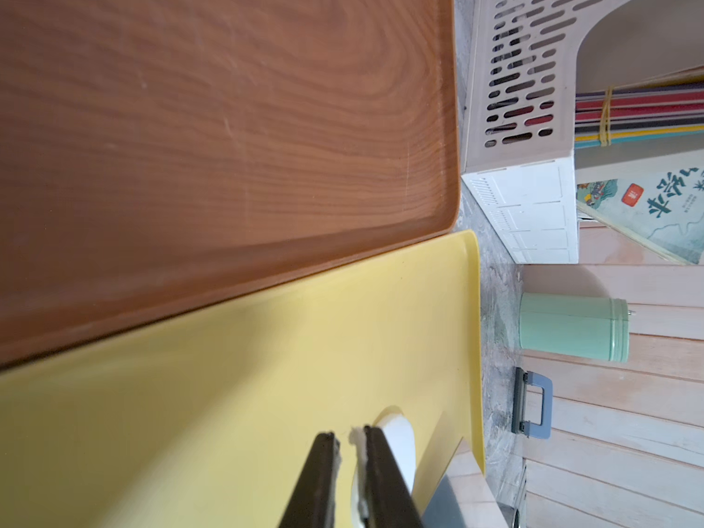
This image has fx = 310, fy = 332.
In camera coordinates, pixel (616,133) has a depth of 24.7 cm.
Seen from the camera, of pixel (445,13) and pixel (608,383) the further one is pixel (608,383).
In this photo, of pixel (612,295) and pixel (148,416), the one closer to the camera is pixel (148,416).
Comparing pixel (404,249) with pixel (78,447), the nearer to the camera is pixel (78,447).
